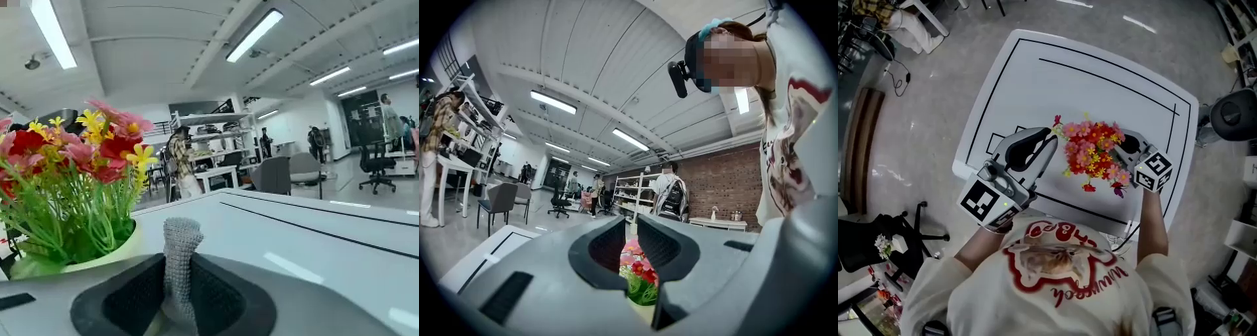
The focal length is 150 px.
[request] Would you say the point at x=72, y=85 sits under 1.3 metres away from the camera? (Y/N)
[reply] N
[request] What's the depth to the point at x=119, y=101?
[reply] 3.17 metres
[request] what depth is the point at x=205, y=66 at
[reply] 2.76 metres
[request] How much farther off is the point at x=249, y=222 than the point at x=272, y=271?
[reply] 0.14 metres
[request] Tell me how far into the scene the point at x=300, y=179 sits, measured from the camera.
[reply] 2.03 metres
